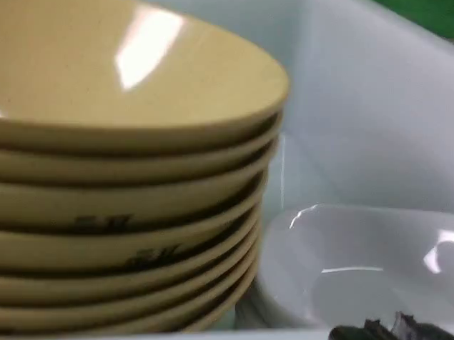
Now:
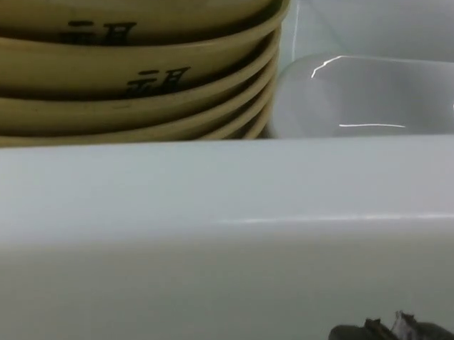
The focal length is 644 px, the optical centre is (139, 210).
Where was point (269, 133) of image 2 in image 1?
[258, 285]
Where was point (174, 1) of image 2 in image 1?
[165, 196]
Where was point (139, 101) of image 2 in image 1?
[136, 277]
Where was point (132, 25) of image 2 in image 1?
[130, 216]
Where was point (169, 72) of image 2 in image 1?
[163, 249]
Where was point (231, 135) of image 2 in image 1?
[220, 296]
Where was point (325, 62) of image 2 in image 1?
[302, 211]
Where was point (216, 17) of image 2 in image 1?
[202, 203]
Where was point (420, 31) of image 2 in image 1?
[394, 174]
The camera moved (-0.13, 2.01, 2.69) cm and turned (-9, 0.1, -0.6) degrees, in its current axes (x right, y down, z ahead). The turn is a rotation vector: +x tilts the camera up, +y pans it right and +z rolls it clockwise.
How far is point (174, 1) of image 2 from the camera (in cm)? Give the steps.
In image 1: (165, 196)
Lens distortion: small
With the camera's turn undone = (165, 196) rotated by (9, -0.1, 0.6) degrees = (165, 94)
Disparity in y = 94 - 1 = 93 px
Pixels from centre = 94 - 210 = -116 px
Depth = (focal length · move down - pixels from centre · move ahead) / disparity = (644 · 2.01 - (-116) · 2.69) / 93 = (1294.44 - (-312.04)) / 93 = 1606.48 / 93 = 17.3 cm
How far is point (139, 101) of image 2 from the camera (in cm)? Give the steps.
In image 1: (136, 277)
Lens distortion: small
With the camera's turn undone = (136, 277) rotated by (9, -0.1, 0.6) degrees = (135, 176)
Disparity in y = 176 - 101 = 75 px
Pixels from centre = 176 - 210 = -34 px
Depth = (focal length · move down - pixels from centre · move ahead) / disparity = (644 · 2.01 - (-34) · 2.69) / 75 = (1294.44 - (-91.46)) / 75 = 1385.9 / 75 = 18.5 cm
